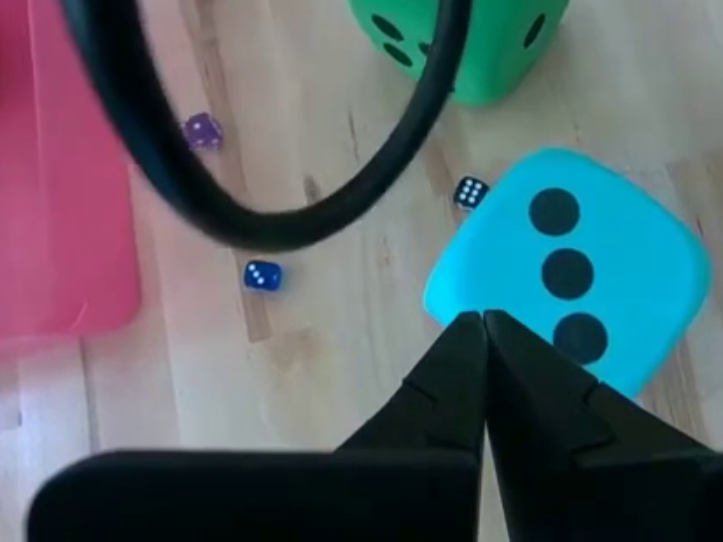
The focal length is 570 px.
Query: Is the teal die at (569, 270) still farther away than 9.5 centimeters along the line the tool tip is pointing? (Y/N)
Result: N.
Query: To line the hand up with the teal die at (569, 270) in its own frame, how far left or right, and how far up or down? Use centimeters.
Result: Right by 3.5 centimeters, down by 2.0 centimeters.
